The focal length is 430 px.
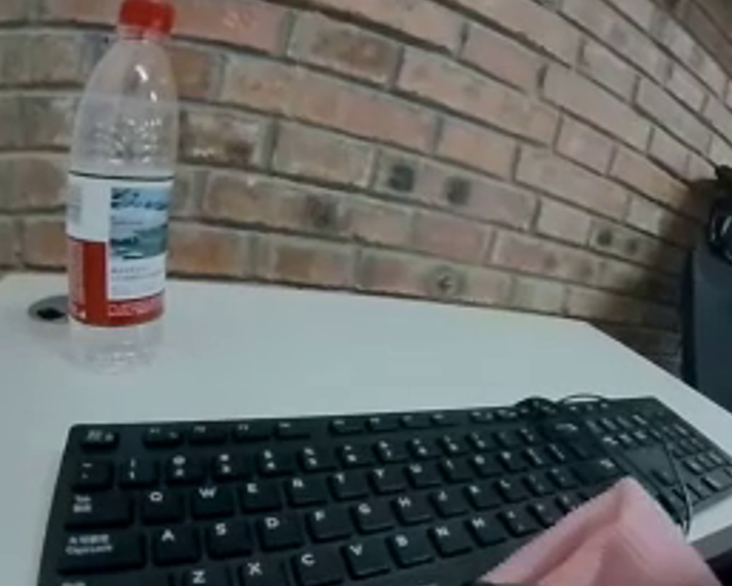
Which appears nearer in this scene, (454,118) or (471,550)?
(471,550)

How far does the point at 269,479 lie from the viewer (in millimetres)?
175

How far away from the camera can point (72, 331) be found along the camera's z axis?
0.888 feet

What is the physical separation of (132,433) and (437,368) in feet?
0.835

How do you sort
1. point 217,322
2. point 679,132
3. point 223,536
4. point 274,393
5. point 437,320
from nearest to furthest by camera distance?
point 223,536 → point 274,393 → point 217,322 → point 437,320 → point 679,132

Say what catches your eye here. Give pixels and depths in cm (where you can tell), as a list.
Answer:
- clear water bottle (121, 186)
- black keyboard (360, 499): 17.2 cm
- cloth (613, 550): 10.4 cm

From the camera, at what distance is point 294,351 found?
1.164 feet

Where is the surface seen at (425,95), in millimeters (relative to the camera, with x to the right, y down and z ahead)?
(63, -232, 491)

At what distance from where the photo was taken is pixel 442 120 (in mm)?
507

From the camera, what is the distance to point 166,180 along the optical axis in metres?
0.266

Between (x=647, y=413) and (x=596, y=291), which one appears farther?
(x=596, y=291)

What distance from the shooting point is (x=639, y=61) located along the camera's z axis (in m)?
0.552

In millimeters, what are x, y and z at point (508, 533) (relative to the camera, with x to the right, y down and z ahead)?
(61, 107, 163)

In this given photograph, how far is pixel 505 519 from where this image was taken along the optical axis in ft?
0.554

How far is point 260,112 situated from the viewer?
448mm

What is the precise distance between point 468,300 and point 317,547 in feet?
1.626

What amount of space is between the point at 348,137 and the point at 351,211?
0.273 feet

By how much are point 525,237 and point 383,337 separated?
0.302m
